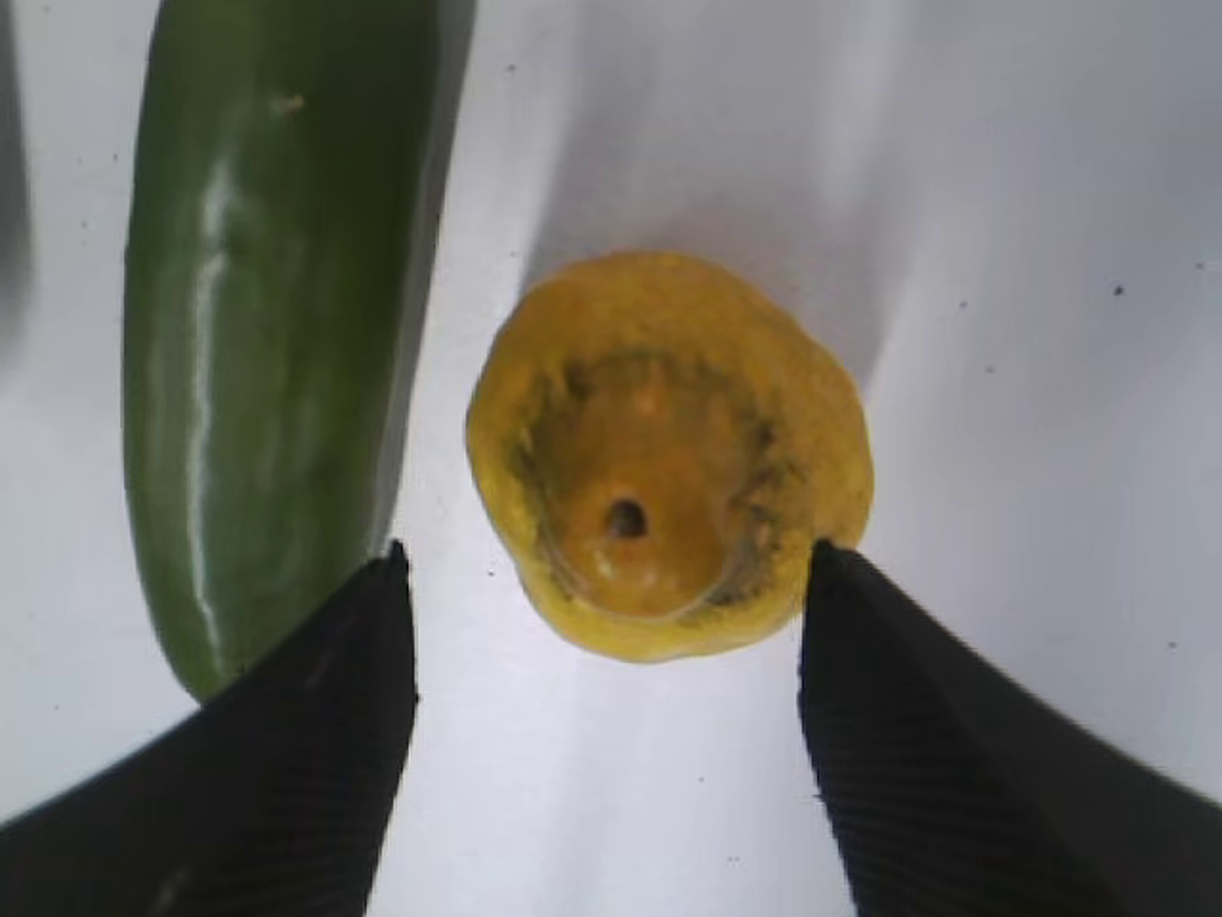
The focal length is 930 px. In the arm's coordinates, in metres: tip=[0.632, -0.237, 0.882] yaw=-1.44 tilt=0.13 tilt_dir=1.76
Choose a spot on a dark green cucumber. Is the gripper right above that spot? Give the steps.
Dark green cucumber: pixel (287, 113)
Spot straight below the gripper: (606, 620)
Error right in the image ≈ -0.052 m
Error up in the image ≈ 0.056 m
Image right, in the arm's axes = (cos(yaw), sin(yaw)) = (cos(-1.44), sin(-1.44)) = (0.130, -0.991)
Image up, in the arm's axes = (-sin(yaw), cos(yaw)) = (0.991, 0.130)
Move = error right × image right + error up × image up = -0.052 × (0.130, -0.991) + 0.056 × (0.991, 0.130) = (0.049, 0.059) m
New position = tip + move = (0.632, -0.237) + (0.049, 0.059) = (0.681, -0.178) m
Distance to move = √(0.049² + 0.059²) = 0.077 m
Lined up (within 0.02 m)? 0.077 ≥ 0.02, so no
